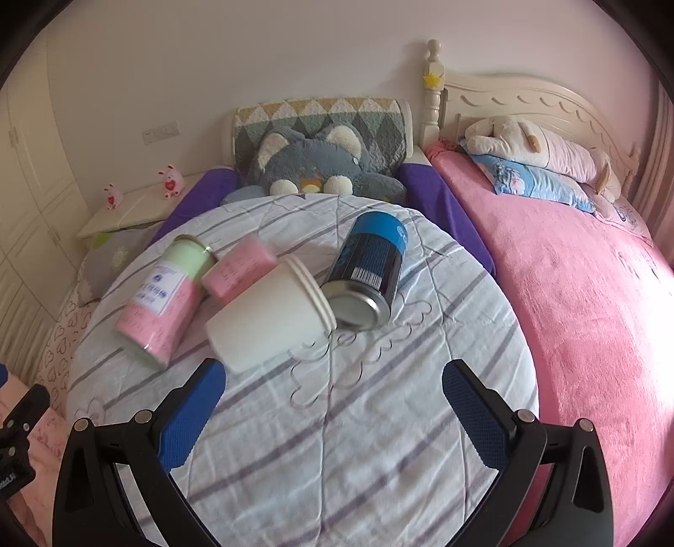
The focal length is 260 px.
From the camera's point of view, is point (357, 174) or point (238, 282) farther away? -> It's point (357, 174).
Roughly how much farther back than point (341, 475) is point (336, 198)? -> 247 mm more distance.
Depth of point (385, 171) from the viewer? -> Maybe 893 mm.
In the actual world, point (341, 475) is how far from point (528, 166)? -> About 1164 mm.
